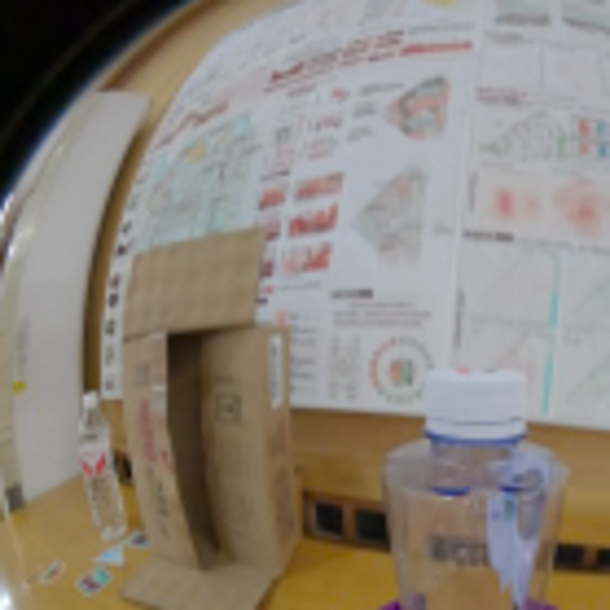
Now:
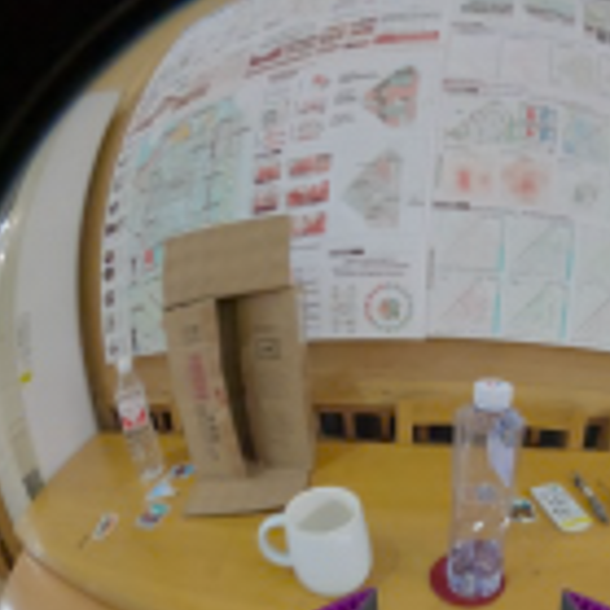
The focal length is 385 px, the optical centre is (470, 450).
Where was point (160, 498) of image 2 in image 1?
[107, 563]
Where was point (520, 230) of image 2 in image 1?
[578, 270]
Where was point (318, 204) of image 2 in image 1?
[323, 232]
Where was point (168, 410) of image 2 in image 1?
hidden
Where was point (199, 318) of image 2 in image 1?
[151, 355]
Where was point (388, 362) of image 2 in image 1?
[400, 445]
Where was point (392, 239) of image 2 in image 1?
[410, 278]
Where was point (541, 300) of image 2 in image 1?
[608, 368]
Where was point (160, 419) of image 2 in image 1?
hidden
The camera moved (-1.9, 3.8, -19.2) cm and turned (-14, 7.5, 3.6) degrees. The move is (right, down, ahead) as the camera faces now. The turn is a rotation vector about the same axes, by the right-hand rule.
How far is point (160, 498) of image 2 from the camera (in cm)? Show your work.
Same point in image 1: (107, 563)
Lens distortion: too large to triangulate
Estimated depth ≈ 48.2 cm
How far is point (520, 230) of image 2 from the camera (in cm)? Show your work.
Same point in image 1: (578, 270)
Lens distortion: too large to triangulate
Estimated depth ≈ 57.3 cm
